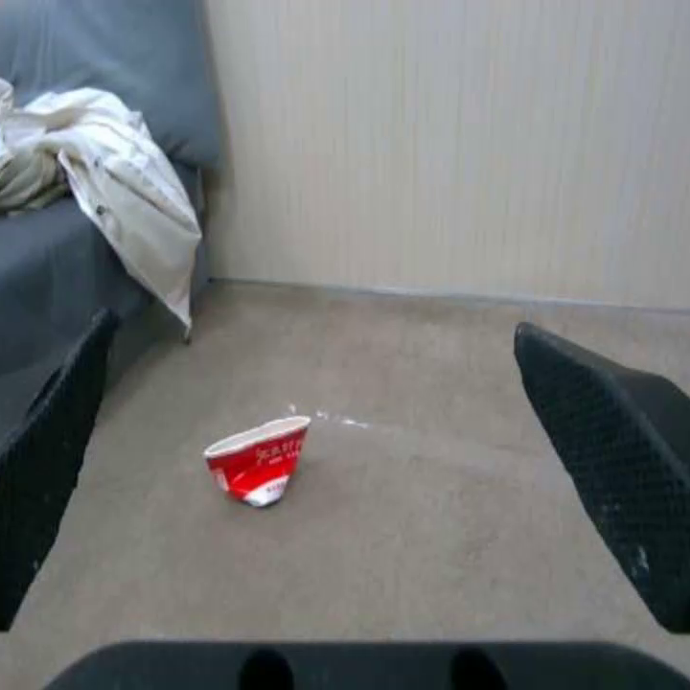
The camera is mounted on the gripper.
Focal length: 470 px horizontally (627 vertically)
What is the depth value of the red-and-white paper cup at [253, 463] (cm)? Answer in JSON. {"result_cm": 69}
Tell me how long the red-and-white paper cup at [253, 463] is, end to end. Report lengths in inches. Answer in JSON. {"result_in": 5}
